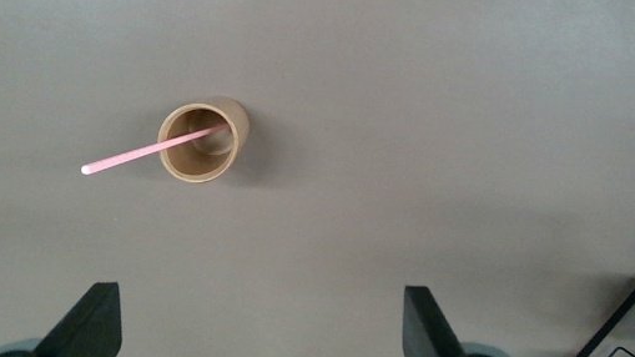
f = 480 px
Query: From the wrist camera view, how far is the pink chopstick from the fingertips (meters)?
Result: 0.296
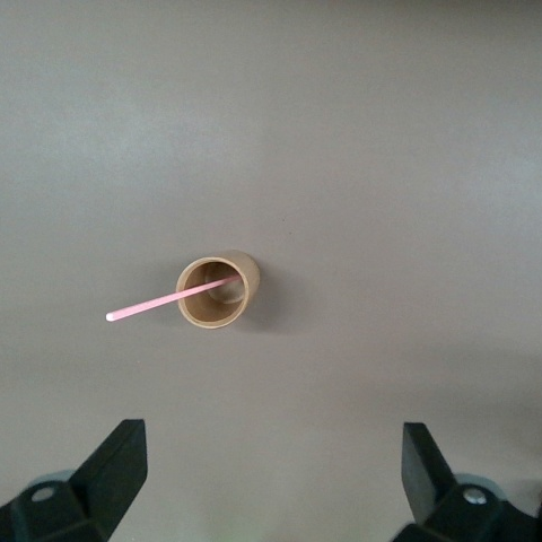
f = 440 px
Query: From the wrist camera view, how far is the tan cup from the fingertips (meters)?
Result: 0.411
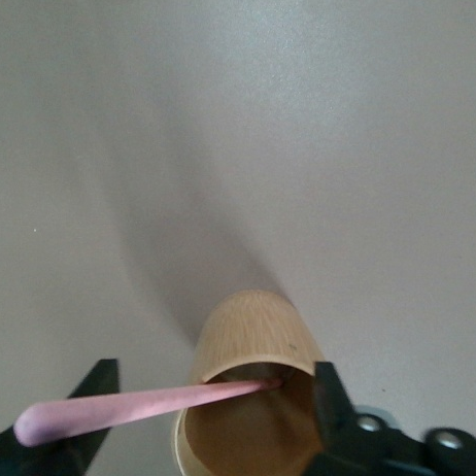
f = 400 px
Query: From the wrist camera view, how far is the tan cup from the fingertips (meters)?
Result: 0.094
